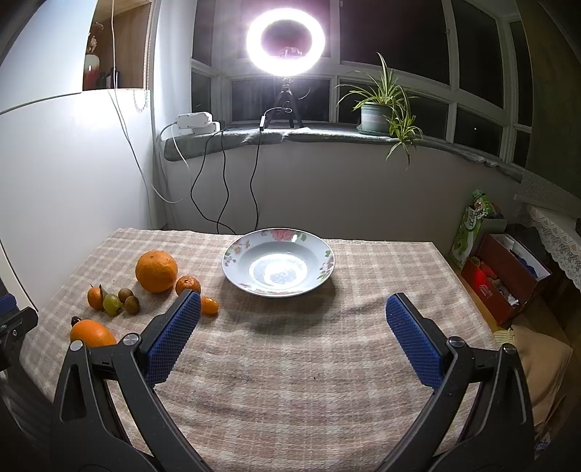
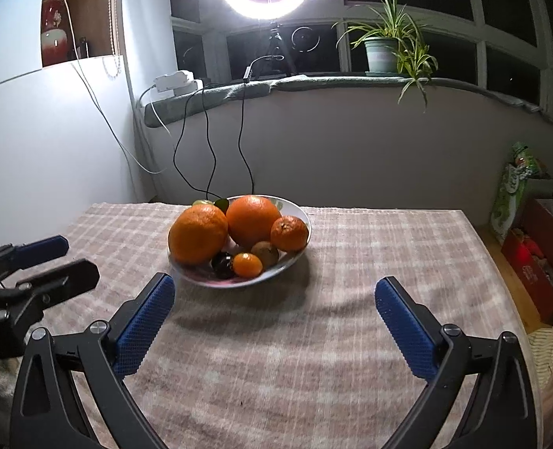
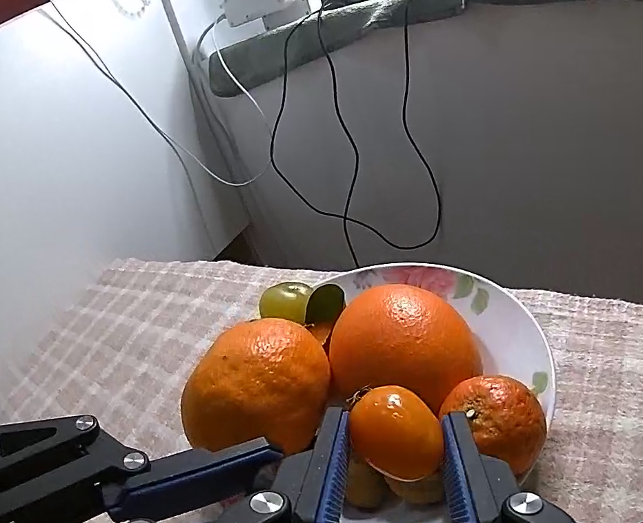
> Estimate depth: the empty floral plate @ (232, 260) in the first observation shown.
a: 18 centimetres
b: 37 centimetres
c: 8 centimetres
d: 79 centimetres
b
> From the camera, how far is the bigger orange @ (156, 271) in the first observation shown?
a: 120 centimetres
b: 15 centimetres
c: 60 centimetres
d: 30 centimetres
d
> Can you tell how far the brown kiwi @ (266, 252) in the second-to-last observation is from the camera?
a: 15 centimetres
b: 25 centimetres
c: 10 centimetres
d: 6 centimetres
b
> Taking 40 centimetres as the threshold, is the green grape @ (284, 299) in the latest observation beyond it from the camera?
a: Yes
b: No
b
